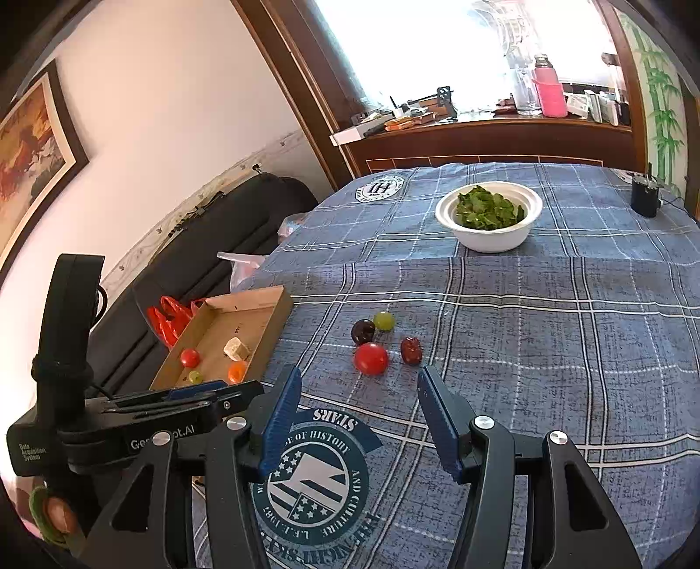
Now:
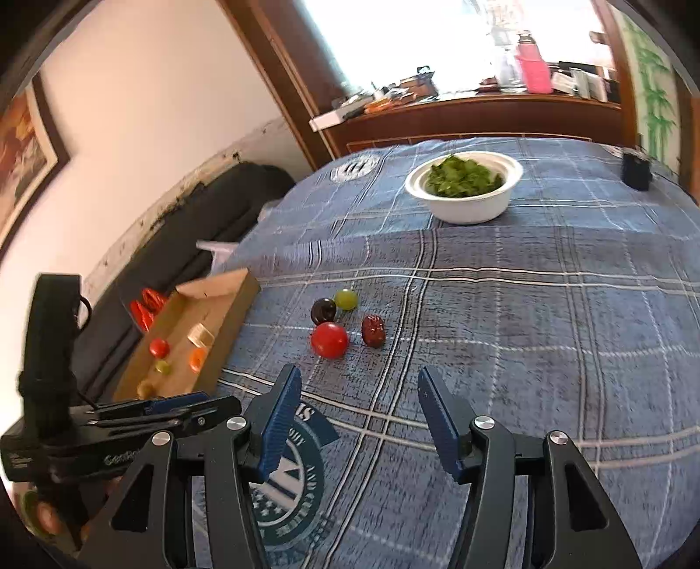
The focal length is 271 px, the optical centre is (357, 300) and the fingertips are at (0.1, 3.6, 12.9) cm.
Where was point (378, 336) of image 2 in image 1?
[417, 355]
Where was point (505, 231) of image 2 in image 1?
[525, 261]
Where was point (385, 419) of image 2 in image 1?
[424, 428]
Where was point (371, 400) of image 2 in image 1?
[410, 412]
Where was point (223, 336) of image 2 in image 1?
[261, 351]
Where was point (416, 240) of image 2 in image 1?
[446, 267]
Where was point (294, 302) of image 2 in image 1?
[331, 320]
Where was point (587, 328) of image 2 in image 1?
[595, 350]
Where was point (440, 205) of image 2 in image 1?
[468, 236]
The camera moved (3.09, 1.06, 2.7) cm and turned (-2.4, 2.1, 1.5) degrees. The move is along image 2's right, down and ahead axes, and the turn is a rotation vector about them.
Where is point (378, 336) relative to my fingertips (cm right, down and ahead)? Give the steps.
Same point in image 1: (417, 355)
Lens distortion: small
With the camera's turn undone = (417, 355) rotated by (2.4, -2.1, -1.5) degrees = (408, 341)
Shift in x = 408 - 378 = 30 px
Pixels from centre = 408 - 357 = 51 px
Depth = (focal length * move right - pixels from centre * move ahead) / shift = (271 * 3.09 - 51 * 2.7) / 30 = (837.39 - 137.7) / 30 = 699.69 / 30 = 23.3 cm
Right of the camera = (x - centre x) * depth / focal length = (378 - 357) * 23.3 / 271 = 1.8 cm
Down from the camera = (y - centre y) * depth / focal length = (336 - 300) * 23.3 / 271 = 3.1 cm
Offset = (right, down, depth) - fingertips = (1.8, 3.1, 23.3) - (0.1, 3.6, 12.9) = (1.7, -0.5, 10.4) cm
Between the fingers? no
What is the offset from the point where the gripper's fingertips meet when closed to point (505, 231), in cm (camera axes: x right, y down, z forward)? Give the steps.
Same point in image 1: (525, 261)
Lens distortion: too large to triangulate
Depth: about 25.2 cm
Right of the camera: about 15.9 cm
Down from the camera: about -7.4 cm
Offset = (right, down, depth) - fingertips = (15.9, -7.4, 25.2) - (0.1, 3.6, 12.9) = (15.8, -11.0, 12.3) cm
Between the fingers? no
